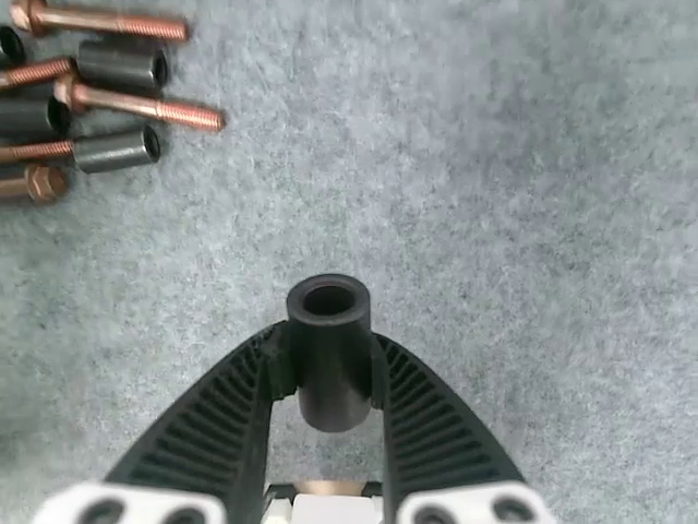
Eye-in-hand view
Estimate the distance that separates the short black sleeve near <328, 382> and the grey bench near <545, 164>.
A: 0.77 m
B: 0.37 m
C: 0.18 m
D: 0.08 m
C
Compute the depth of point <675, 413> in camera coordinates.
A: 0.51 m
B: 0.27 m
B
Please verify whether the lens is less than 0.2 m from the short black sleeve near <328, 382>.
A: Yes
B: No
A
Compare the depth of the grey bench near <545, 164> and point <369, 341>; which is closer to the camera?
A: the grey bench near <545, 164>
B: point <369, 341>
B
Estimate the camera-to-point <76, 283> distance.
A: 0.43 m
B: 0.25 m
B
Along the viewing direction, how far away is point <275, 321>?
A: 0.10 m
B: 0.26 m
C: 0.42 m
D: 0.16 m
B
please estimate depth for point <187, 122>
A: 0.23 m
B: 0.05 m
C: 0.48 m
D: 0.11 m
A
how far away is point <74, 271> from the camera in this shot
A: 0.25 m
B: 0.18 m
A
